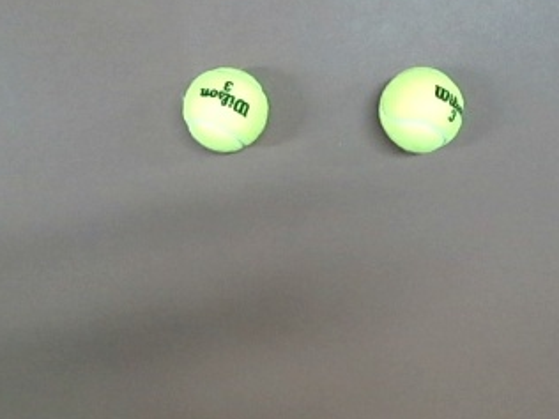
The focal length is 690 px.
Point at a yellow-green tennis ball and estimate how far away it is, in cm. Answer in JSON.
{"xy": [421, 101], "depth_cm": 52.8}
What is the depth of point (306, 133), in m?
0.595
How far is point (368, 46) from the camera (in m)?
0.581
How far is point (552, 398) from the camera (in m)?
0.634
